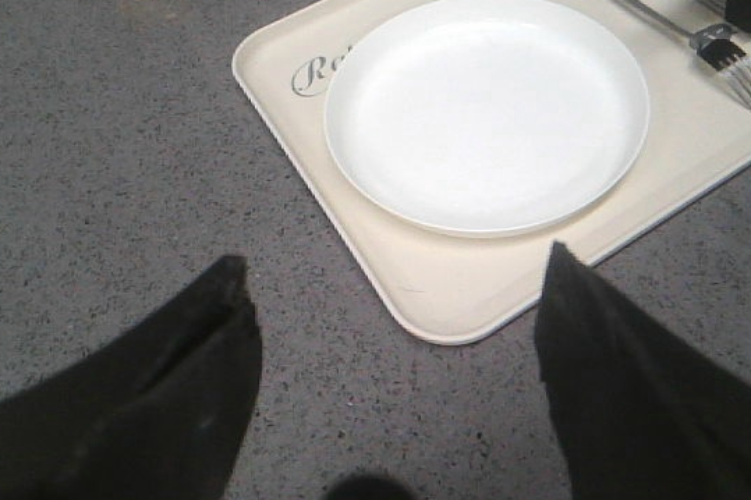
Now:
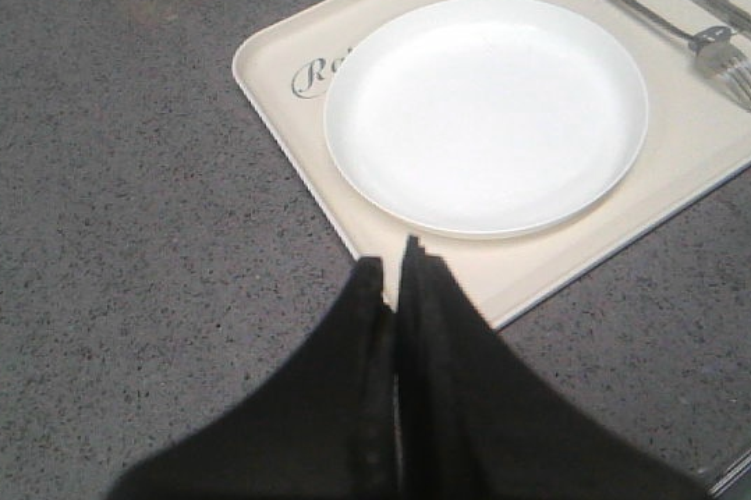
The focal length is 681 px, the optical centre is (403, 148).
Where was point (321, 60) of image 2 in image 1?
[321, 58]
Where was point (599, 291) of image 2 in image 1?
hidden
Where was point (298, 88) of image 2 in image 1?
[298, 86]
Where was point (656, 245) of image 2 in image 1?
[657, 244]
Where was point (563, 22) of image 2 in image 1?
[564, 21]
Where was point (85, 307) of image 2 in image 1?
[85, 305]
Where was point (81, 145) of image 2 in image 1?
[80, 143]
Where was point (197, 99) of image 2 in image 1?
[196, 97]
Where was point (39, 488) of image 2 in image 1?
hidden
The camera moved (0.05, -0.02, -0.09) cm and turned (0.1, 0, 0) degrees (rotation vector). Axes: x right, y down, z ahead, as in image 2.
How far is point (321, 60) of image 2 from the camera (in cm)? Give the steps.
In image 1: (321, 58)
Lens distortion: small
Without the rotation = (321, 58) rotated by (-0.1, 0, 0) degrees = (321, 59)
Parallax in y = 59 - 60 = -1 px, too small to triangulate
Depth by eye ~ 45.9 cm
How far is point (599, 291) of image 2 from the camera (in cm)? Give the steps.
In image 1: hidden, so can't triangulate
Depth by eye ~ 33.1 cm
